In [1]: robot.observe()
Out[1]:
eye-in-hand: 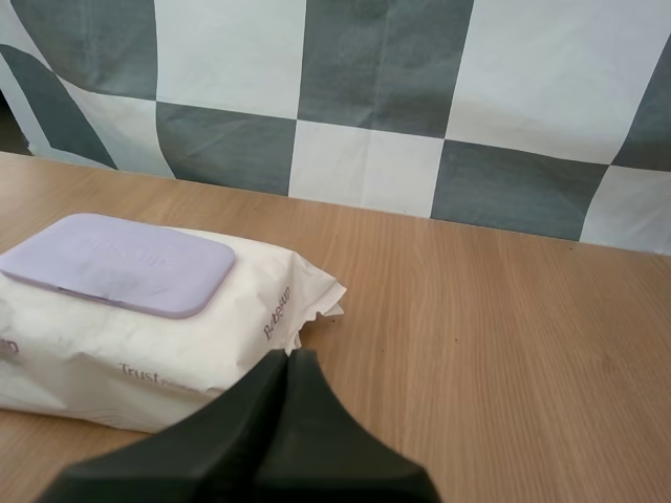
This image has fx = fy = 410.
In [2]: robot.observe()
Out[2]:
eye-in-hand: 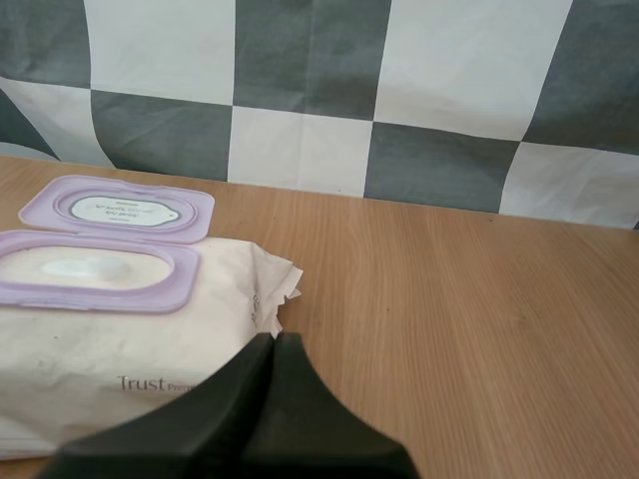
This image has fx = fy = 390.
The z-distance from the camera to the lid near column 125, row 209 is 26.2 cm.
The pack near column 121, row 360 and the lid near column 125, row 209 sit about 12.6 cm from each other.
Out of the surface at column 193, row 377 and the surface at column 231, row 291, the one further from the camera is the surface at column 231, row 291.
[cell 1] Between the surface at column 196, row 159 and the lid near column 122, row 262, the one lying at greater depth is the surface at column 196, row 159.
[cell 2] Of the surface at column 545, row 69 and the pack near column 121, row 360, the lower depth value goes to the pack near column 121, row 360.
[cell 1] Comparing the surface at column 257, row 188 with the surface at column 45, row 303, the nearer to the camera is the surface at column 45, row 303.
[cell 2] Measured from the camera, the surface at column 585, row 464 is 21.6 cm away.
